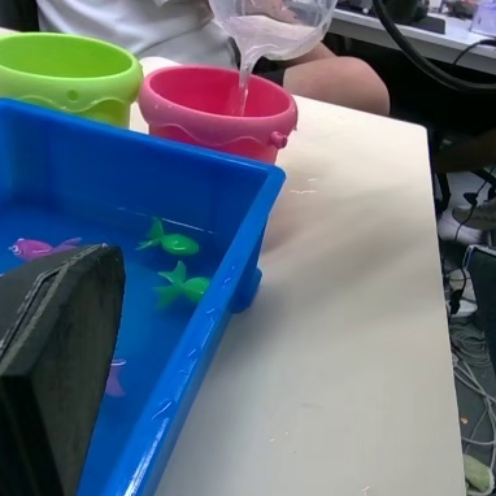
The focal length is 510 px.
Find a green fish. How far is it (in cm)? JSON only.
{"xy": [178, 244], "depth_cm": 32.9}
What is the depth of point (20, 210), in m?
0.34
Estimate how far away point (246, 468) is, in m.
0.24
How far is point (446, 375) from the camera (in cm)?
31.0
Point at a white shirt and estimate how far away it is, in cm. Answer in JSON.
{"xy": [149, 14], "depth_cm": 87.8}
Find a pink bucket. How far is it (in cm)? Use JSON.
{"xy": [201, 92], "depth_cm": 40.9}
